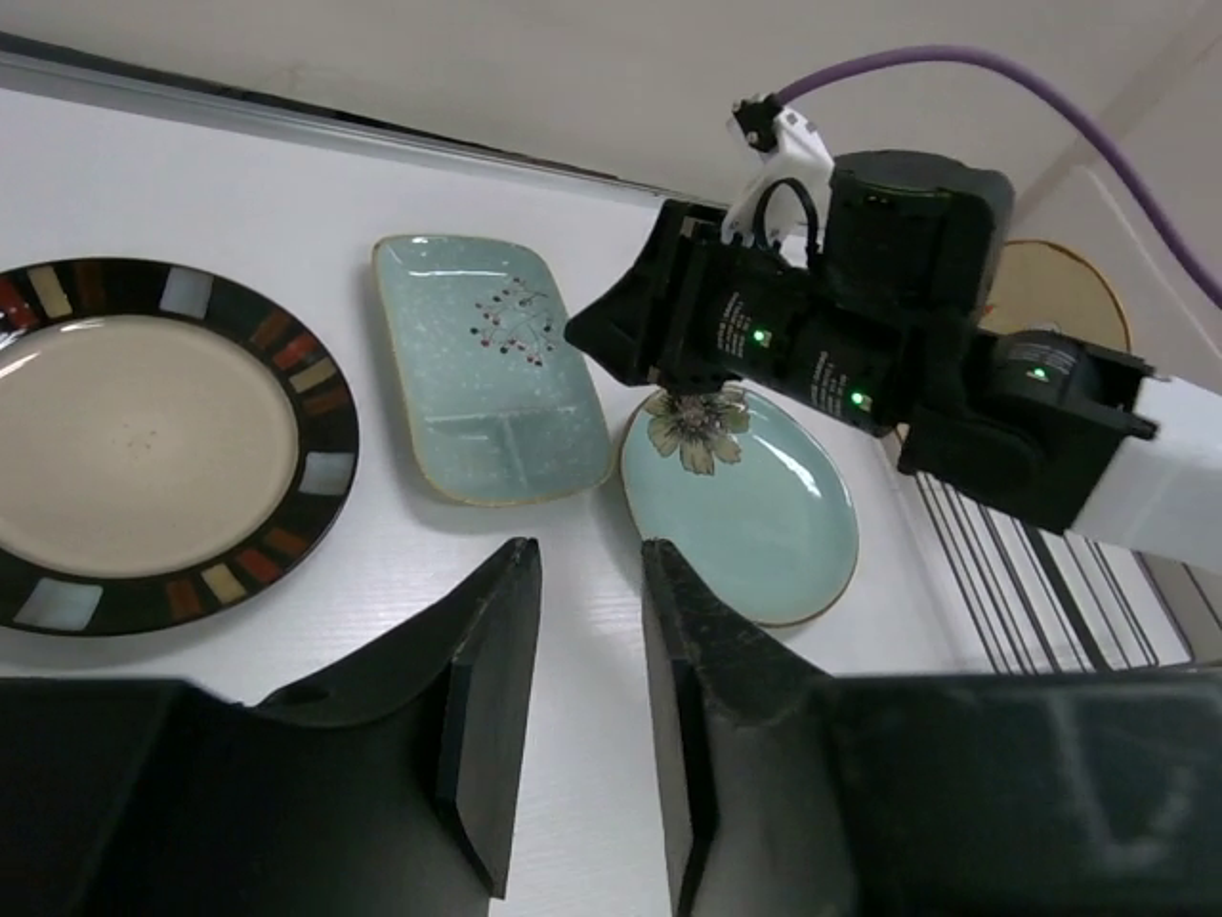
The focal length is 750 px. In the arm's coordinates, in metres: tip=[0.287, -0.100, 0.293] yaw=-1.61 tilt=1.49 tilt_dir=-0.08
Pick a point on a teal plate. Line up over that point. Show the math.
Teal plate: at (506, 421)
Spot straight below the gripper: (379, 792)
Error right in the image ≈ 0.043 m
Error up in the image ≈ 0.232 m
Image right, in the arm's axes = (cos(yaw), sin(yaw)) = (cos(-1.61), sin(-1.61)) = (-0.039, -0.999)
Image up, in the arm's axes = (-sin(yaw), cos(yaw)) = (0.999, -0.039)
Move = error right × image right + error up × image up = 0.043 × (-0.039, -0.999) + 0.232 × (0.999, -0.039) = (0.230, -0.052) m
Target = tip + move = (0.287, -0.100) + (0.230, -0.052) = (0.517, -0.152) m
Distance to move = √(0.230² + (-0.052)²) = 0.236 m
Lined up to begin with (within 0.02 m)? 0.236 ≥ 0.02, so no
